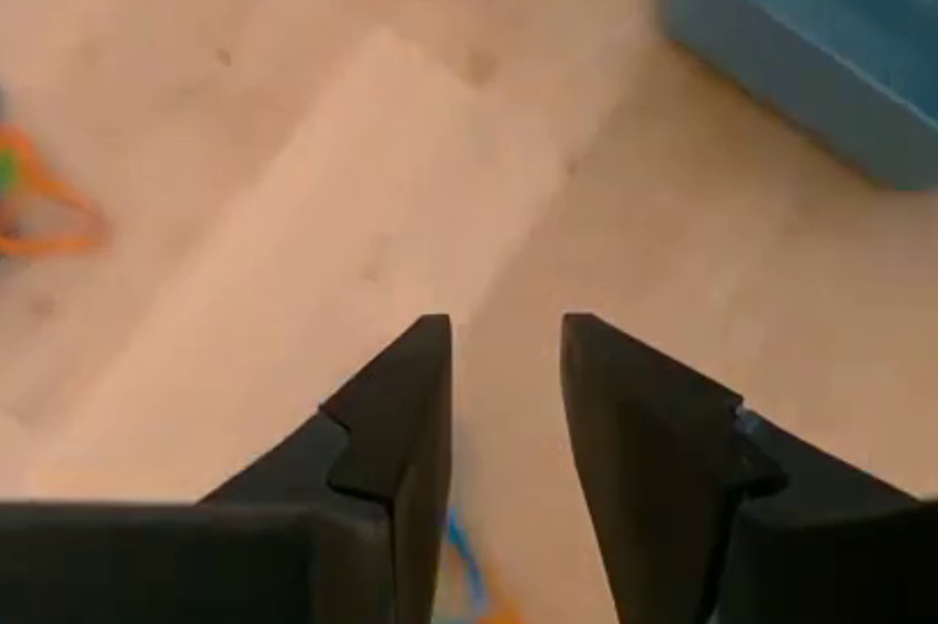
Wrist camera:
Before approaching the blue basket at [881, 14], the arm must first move 7 inches to the right and 1 inch up.
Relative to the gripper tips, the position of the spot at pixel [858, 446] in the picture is lower.
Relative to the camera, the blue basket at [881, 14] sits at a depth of 12 inches.
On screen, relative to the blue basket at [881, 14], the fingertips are lower.
